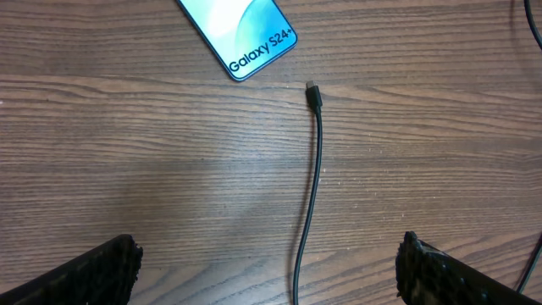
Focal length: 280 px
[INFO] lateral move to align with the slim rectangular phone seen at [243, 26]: left: 0.025 m
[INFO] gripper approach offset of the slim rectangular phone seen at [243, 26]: 0.204 m
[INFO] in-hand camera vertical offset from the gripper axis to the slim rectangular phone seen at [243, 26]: up: 0.065 m
